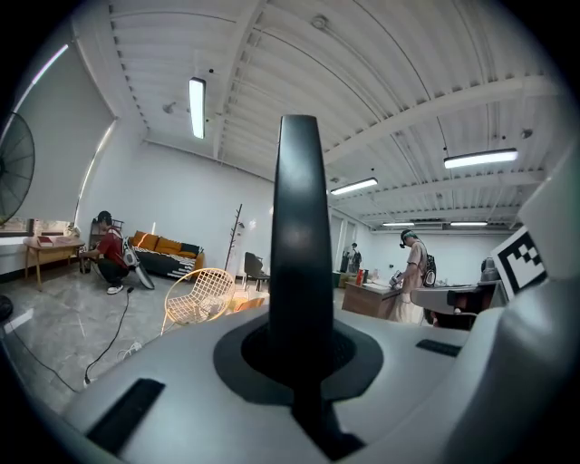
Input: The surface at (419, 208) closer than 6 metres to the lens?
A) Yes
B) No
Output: A) Yes
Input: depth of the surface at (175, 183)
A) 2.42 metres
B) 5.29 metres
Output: A) 2.42 metres
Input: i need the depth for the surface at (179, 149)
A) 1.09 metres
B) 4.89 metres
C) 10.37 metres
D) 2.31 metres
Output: D) 2.31 metres
